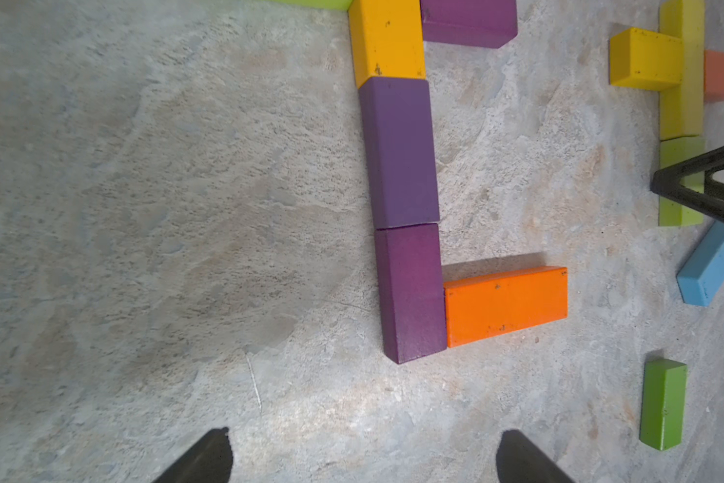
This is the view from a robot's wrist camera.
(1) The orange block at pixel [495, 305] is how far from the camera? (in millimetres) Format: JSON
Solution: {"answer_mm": 168}
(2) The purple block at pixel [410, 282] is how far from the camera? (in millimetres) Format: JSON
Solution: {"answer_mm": 148}
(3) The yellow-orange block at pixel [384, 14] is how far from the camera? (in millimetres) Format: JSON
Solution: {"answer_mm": 134}
